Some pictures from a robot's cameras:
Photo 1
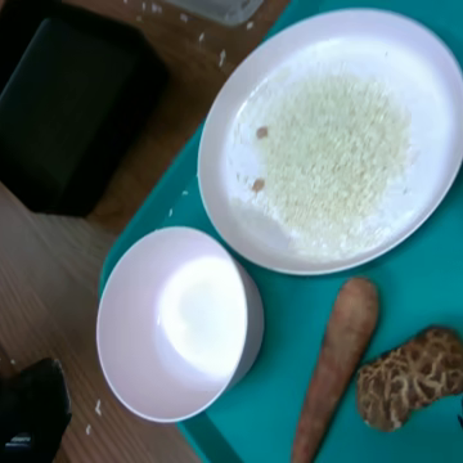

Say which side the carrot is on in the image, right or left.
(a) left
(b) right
b

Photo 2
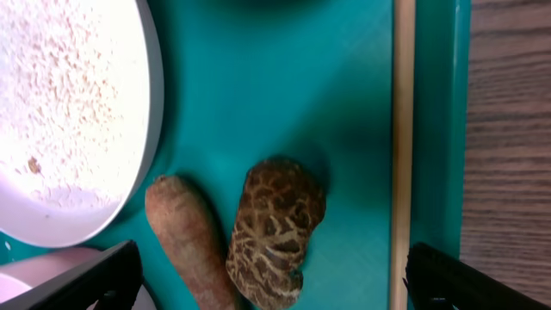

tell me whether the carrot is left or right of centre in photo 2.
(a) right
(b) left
b

